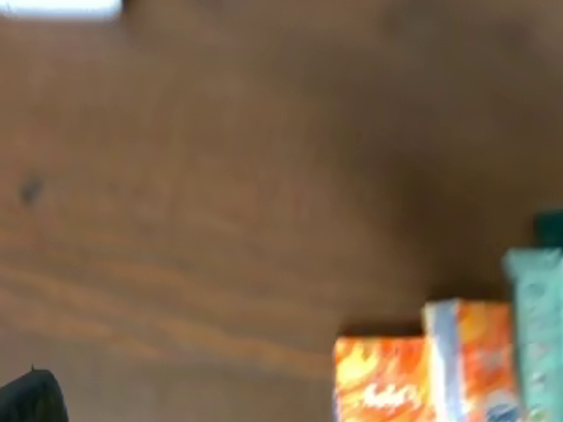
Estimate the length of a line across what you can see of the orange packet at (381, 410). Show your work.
True size ≈ 5.3 cm
Endpoints: (336, 410), (433, 410)
Size in the image = 433 − 336 = 97 px
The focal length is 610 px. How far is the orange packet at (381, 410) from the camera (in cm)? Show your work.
Depth = focal length × true size ÷ size in the image = 610 × 5.3 ÷ 97 = 33.3 cm
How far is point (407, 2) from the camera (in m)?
0.45
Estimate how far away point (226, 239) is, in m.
0.37
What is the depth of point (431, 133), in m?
0.42
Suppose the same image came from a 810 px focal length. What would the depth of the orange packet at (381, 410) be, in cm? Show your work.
Depth = focal length × true size ÷ size in the image = 810 × 5.3 ÷ 97 = 44.3 cm
